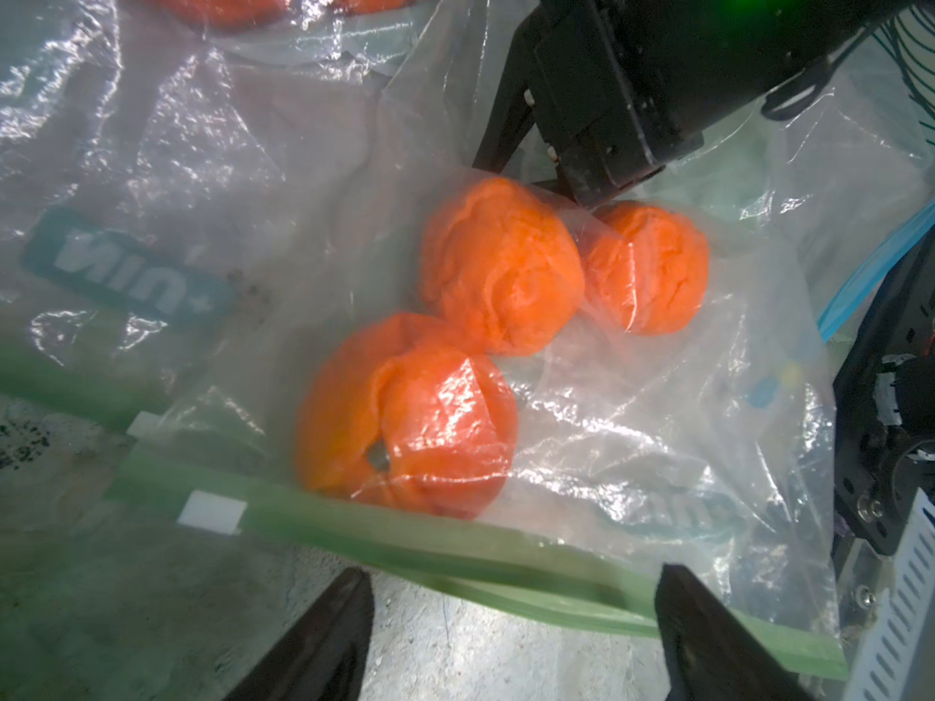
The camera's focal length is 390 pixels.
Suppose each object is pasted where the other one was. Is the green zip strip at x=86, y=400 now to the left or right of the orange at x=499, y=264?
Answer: Right
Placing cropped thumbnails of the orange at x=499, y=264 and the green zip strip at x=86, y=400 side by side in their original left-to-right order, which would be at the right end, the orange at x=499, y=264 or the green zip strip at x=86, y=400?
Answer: The orange
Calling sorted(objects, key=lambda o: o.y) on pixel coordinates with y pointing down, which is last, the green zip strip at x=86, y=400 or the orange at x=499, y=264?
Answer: The green zip strip
